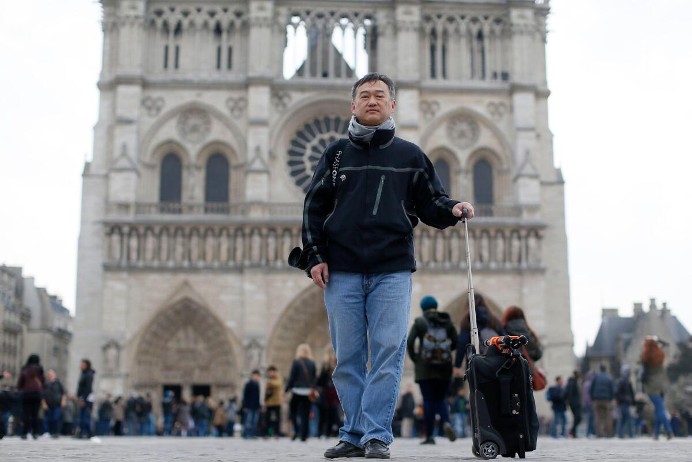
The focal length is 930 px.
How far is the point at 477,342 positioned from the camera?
515 centimetres

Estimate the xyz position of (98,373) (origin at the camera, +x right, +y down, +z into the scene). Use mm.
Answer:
(-6985, 4009, 26266)

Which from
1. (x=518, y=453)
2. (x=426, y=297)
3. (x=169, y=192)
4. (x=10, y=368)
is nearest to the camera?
(x=518, y=453)

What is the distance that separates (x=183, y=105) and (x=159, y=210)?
3314 mm

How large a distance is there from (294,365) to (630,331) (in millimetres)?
39376

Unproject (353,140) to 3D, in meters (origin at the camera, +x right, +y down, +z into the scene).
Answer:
(0.04, -0.50, 5.15)

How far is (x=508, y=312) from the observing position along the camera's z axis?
9.09 meters

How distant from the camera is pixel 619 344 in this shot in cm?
4684

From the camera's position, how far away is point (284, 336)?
88.1 ft

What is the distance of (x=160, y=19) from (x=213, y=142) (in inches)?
164

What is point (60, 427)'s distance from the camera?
19.7 meters

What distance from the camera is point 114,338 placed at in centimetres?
2612

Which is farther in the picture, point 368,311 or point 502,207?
point 502,207

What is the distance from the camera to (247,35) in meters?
28.7

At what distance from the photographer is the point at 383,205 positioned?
16.4 feet

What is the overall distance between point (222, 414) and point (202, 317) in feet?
18.1

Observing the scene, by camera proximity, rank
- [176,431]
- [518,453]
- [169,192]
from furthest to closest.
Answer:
[169,192] > [176,431] > [518,453]

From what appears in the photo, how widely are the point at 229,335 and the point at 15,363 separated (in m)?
22.8

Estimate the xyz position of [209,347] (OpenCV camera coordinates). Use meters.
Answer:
(-3.95, 3.39, 27.00)

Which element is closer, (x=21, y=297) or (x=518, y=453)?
(x=518, y=453)

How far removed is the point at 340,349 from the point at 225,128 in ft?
78.5

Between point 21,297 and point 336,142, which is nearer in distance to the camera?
point 336,142

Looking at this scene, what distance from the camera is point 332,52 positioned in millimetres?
28766
